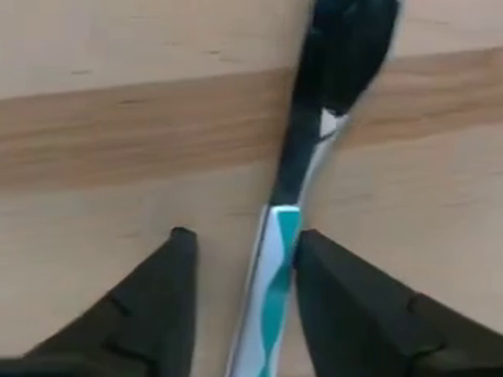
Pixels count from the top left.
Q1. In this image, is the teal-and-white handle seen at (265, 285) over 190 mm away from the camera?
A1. No.

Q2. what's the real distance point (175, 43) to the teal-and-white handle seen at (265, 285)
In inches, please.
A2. Best guess: 1.9 in.

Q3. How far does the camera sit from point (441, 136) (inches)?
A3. Approximately 3.8 in.

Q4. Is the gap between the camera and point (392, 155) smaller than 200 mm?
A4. Yes.

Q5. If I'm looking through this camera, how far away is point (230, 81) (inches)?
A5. Looks like 3.4 in.

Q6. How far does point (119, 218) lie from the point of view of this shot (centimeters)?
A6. Maybe 9.3 cm.

